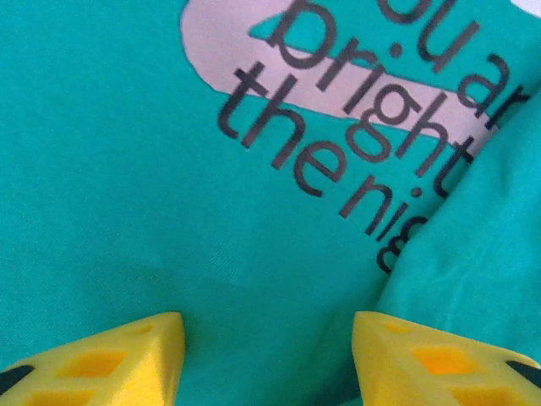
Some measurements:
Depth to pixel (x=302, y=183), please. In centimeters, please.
The depth is 8.2 cm.

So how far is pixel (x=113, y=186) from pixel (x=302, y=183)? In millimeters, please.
Straight line: 44 mm.

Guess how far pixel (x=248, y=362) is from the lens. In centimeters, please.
9.7 cm, roughly.

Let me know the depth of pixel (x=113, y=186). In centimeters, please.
Roughly 7.4 cm from the viewpoint.

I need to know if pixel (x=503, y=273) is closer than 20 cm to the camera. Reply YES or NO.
YES

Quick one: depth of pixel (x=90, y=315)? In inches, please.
About 3.3 in from the camera.

